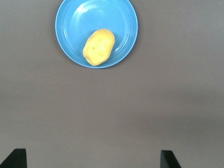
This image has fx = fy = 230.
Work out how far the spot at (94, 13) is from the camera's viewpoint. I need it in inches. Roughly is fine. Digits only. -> 22
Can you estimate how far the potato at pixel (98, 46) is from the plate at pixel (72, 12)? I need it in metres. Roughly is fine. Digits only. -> 0.11
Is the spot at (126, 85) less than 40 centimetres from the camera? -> No.
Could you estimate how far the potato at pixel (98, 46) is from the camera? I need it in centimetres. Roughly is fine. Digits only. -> 53
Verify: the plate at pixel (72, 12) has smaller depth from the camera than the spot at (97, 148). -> Yes.
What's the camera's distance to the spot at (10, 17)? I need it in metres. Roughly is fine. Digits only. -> 0.56
